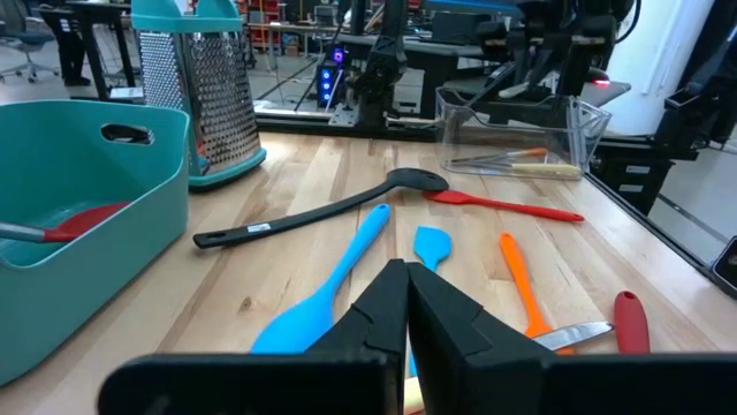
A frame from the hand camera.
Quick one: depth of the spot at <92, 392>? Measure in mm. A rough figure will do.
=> 232 millimetres.
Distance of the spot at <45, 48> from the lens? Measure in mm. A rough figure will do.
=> 4026 millimetres.
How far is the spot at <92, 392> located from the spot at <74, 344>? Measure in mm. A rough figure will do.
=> 52 millimetres.
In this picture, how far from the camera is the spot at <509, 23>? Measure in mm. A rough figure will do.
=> 600 millimetres.
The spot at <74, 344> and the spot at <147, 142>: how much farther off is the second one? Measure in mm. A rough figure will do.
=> 140 millimetres.
